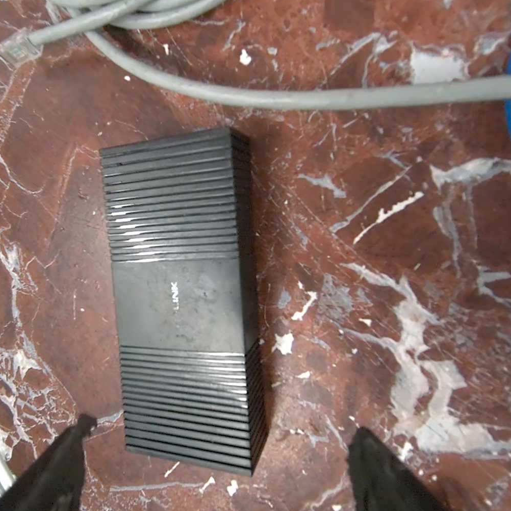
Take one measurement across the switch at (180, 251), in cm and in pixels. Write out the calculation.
Physical span ≈ 13.7 cm
Opposite edges: (174, 137), (193, 463)
Span in the image = √((193 − 174)² + (463 − 137)²) = 327 px
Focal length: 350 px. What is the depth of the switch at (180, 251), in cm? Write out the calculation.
Depth = focal length × physical span ÷ span in the image = 350 × 13.7 ÷ 327 = 14.7 cm
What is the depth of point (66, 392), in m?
0.220
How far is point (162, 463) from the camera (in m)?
0.198
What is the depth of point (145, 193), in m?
0.155
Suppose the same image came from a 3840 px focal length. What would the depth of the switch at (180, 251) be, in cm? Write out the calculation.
Depth = focal length × physical span ÷ span in the image = 3840 × 13.7 ÷ 327 = 160.9 cm
